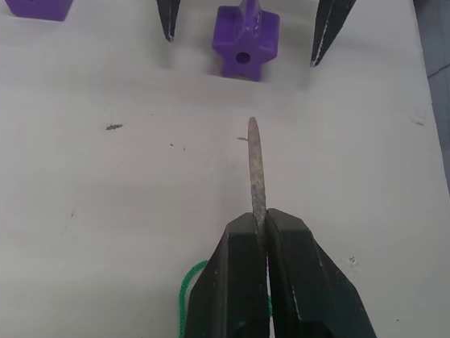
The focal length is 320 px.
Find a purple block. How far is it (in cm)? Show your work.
Location: (245, 36)
Endpoints: (213, 37), (278, 42)
Size in pixels = sqrt((278 - 213)**2 + (42 - 37)**2) = 65 px
Actual size ~ 3.1 cm
Depth = focal length * actual size / size in pixels = 320 * 3.1 / 65 = 15.3 cm
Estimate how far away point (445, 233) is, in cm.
13.9
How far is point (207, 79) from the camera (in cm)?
16.6
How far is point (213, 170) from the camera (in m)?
0.142
